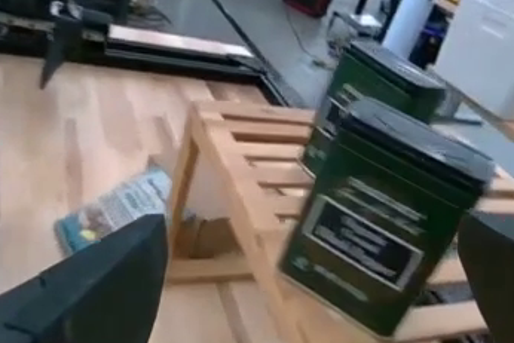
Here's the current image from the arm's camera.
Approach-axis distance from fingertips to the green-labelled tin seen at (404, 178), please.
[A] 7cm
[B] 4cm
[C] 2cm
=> [A]
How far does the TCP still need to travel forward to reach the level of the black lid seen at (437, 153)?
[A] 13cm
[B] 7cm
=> [B]
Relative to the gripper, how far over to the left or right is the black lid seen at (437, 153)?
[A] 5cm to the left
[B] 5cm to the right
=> [B]
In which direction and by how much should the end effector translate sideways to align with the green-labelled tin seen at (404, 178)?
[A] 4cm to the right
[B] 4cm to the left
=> [A]
